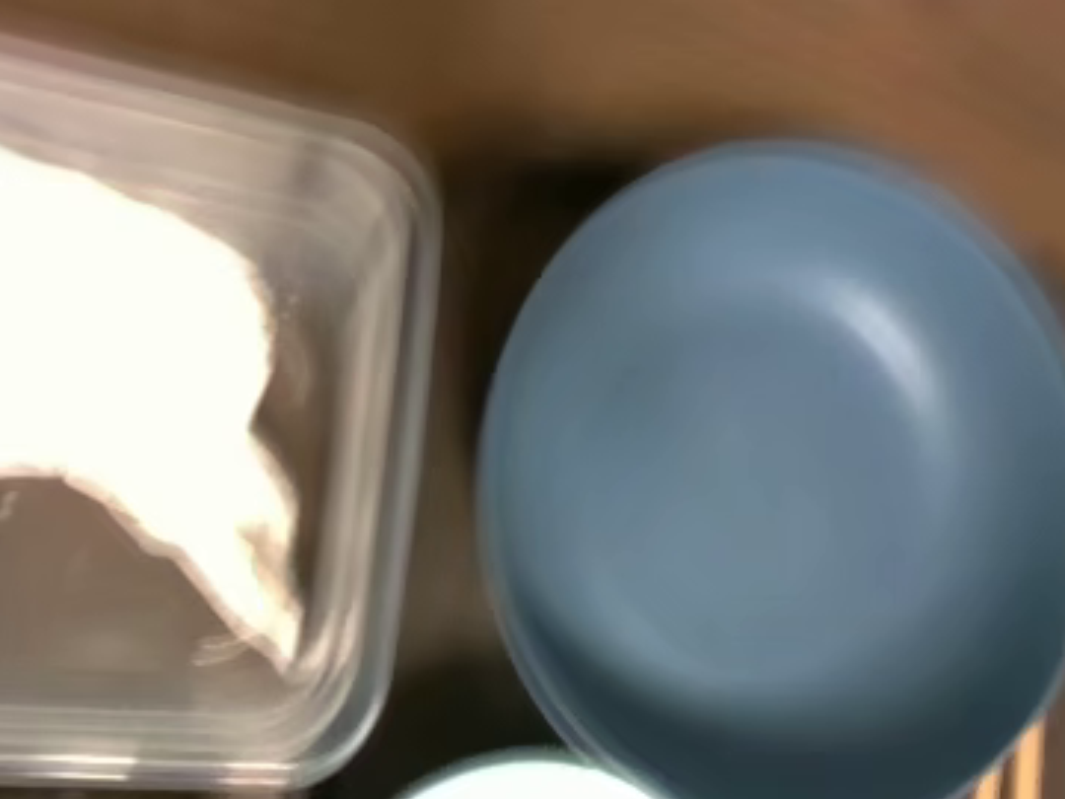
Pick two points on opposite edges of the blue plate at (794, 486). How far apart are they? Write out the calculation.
Physical size ~ 19.7 cm
Opposite edges: (632, 771), (958, 208)
Size in the image = sqrt((958 - 632)**2 + (771 - 208)**2) = 651 px
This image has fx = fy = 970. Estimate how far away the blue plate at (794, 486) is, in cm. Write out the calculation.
Distance from the camera = focal length * physical size / size in the image = 970 * 19.7 / 651 = 29.4 cm
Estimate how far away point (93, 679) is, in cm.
26.3
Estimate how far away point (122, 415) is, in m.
0.250
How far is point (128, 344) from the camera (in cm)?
24.9
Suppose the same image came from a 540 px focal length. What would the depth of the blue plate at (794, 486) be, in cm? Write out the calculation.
Distance from the camera = focal length * physical size / size in the image = 540 * 19.7 / 651 = 16.3 cm
